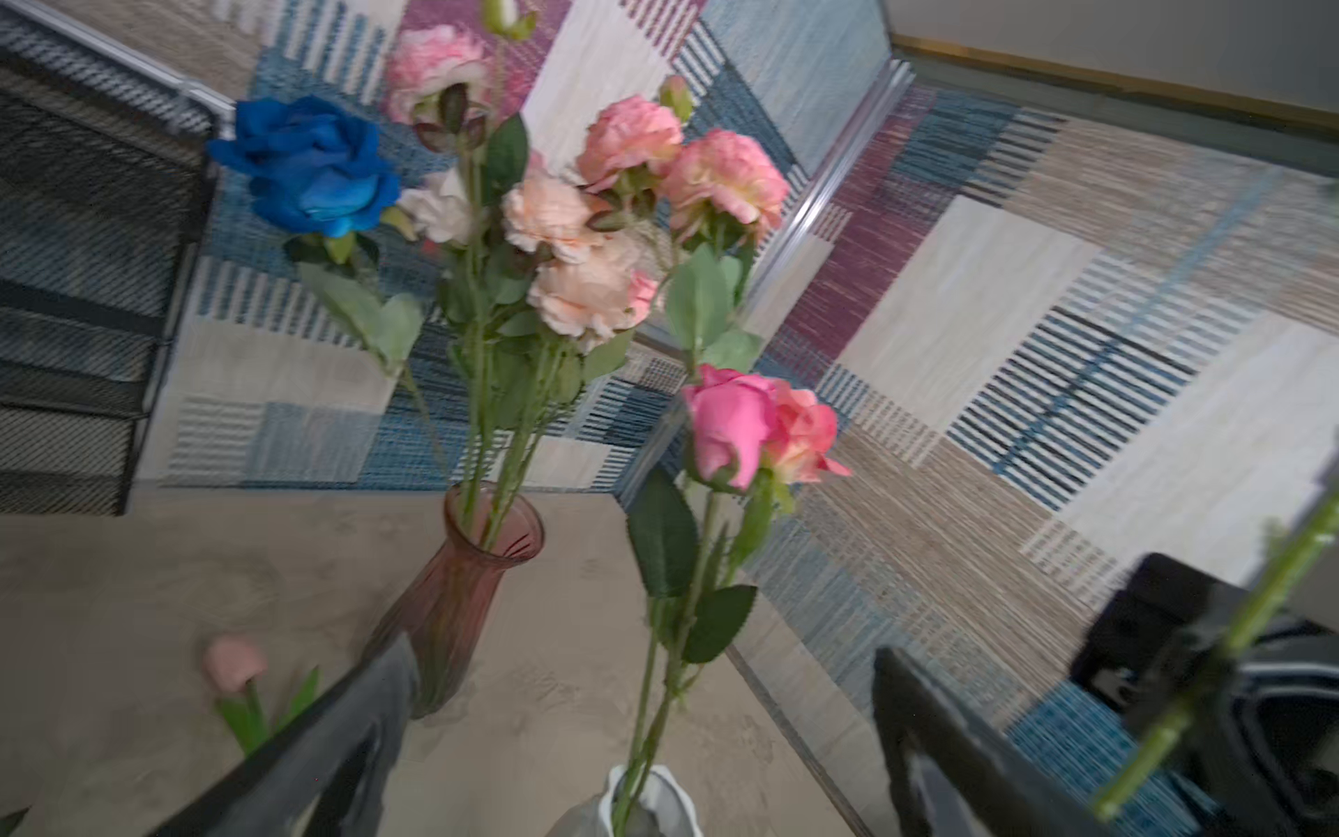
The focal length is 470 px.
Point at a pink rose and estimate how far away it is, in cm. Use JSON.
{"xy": [634, 134], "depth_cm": 28.6}
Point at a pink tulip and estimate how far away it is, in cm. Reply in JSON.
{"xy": [234, 660], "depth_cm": 41.7}
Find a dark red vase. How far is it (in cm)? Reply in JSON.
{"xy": [439, 612], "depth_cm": 42.7}
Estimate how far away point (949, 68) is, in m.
0.744
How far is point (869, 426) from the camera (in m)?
0.759
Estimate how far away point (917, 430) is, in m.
0.714
